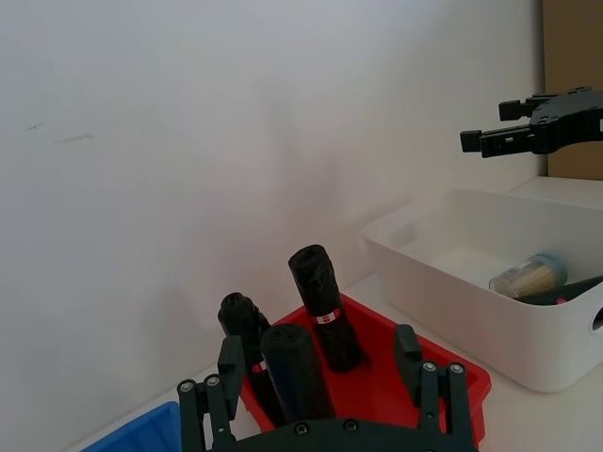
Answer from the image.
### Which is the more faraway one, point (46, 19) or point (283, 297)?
Point (283, 297).

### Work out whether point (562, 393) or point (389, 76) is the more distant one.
Point (389, 76).

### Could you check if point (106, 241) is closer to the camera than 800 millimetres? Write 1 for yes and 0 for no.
1

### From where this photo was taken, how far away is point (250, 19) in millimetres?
486 millimetres.

